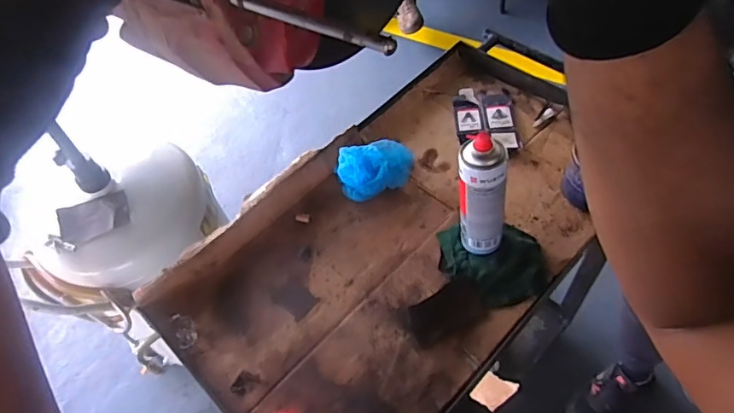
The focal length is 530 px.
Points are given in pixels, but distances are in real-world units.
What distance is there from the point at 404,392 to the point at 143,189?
72.9 cm

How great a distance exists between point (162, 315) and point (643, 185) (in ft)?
2.432

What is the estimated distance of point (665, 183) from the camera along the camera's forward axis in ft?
0.799

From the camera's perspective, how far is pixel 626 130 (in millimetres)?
225

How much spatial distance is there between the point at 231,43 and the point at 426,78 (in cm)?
87.7

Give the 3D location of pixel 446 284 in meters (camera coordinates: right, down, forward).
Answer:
(0.123, 0.120, 0.808)

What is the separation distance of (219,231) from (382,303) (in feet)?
0.972

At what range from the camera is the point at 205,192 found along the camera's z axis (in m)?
1.221

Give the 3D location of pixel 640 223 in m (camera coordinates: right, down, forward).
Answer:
(0.144, 0.009, 0.276)

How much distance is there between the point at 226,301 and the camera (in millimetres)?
838

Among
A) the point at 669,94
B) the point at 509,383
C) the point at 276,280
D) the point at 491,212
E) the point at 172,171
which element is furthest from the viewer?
the point at 509,383

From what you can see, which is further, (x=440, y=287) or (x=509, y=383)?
(x=509, y=383)

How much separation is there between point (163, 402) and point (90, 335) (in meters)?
0.417

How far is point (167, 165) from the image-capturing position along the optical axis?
3.889 feet

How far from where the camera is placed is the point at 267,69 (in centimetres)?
26.7

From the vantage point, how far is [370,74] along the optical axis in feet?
7.429

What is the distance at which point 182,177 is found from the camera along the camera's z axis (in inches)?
46.63

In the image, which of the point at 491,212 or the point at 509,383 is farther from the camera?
the point at 509,383

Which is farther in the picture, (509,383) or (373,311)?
(509,383)

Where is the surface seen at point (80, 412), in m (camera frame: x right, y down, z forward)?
(-0.902, 0.649, 1.654)

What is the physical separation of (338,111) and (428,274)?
1.500 m

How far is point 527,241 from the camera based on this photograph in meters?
0.824

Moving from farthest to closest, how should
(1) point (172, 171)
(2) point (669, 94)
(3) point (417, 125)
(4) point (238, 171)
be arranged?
(4) point (238, 171)
(1) point (172, 171)
(3) point (417, 125)
(2) point (669, 94)
